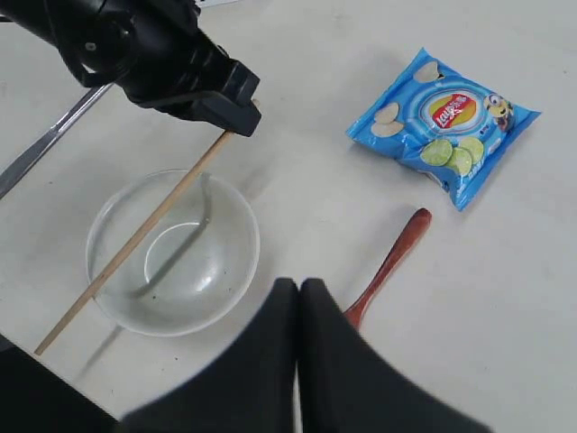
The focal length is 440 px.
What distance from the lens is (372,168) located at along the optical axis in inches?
16.29

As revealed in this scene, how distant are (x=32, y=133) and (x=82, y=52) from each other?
24.0 cm

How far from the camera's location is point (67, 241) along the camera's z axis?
385 millimetres

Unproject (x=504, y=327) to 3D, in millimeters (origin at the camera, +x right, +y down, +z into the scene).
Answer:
(174, 103, 359)

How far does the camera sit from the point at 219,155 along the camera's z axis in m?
0.419

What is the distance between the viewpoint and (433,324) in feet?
1.181

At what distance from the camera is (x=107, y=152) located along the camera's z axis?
1.375ft

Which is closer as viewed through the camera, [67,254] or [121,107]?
[67,254]

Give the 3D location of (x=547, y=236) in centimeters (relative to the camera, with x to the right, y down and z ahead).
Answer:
(22.6, 3.3, 38.9)

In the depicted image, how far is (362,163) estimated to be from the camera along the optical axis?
0.416 m

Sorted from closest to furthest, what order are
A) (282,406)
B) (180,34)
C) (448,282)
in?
(282,406) → (180,34) → (448,282)

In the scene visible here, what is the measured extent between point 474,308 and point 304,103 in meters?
0.241

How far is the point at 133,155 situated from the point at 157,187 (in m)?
0.080

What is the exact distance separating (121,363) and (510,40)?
1.590 feet

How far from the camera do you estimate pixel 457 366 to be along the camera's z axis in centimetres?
34.8

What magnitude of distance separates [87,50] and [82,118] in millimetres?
225

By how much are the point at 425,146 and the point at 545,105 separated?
6.12 inches

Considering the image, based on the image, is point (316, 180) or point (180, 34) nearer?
point (180, 34)

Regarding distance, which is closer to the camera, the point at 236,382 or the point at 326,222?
the point at 236,382

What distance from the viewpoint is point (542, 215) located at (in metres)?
0.397

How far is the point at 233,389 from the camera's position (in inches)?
2.57

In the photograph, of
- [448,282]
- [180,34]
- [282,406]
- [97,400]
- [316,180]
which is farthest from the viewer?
[316,180]

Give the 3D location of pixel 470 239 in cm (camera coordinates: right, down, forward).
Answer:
(15.8, 3.5, 38.8)
